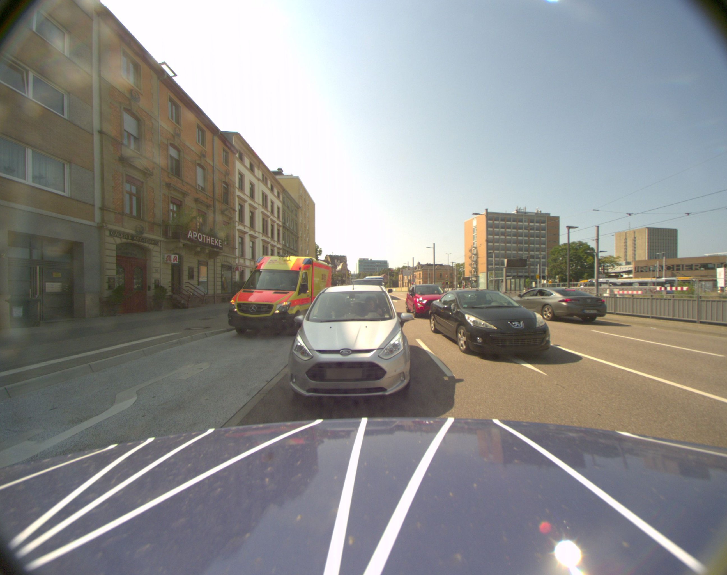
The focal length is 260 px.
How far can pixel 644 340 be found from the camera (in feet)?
25.0

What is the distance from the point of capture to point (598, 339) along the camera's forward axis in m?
7.49

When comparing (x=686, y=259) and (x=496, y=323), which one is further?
(x=686, y=259)

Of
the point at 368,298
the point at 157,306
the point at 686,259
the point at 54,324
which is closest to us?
the point at 368,298

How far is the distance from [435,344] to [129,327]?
11.7 metres

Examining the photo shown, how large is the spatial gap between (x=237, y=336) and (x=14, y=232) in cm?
1015

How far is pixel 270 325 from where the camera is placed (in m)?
7.17

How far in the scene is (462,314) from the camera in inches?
227

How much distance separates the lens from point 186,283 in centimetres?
1856

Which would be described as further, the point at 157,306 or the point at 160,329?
the point at 157,306

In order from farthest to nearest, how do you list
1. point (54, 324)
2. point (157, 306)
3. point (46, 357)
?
point (157, 306), point (54, 324), point (46, 357)

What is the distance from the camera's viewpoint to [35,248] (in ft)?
35.1

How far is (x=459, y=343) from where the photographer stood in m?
5.81

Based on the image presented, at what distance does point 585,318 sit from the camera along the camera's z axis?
9115mm

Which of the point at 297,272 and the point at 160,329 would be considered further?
the point at 160,329

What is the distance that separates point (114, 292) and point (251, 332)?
36.4 feet

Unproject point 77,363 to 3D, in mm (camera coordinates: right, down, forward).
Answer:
(-5566, 1418, 4941)

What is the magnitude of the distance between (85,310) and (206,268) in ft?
31.0

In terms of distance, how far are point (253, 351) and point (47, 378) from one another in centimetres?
334

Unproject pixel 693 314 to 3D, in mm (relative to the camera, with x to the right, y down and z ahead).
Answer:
(11133, 829, 8642)

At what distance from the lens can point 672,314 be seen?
920cm

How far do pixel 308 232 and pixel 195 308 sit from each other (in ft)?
138

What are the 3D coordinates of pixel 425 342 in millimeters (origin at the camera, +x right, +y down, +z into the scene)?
(1792, 1517, 7494)
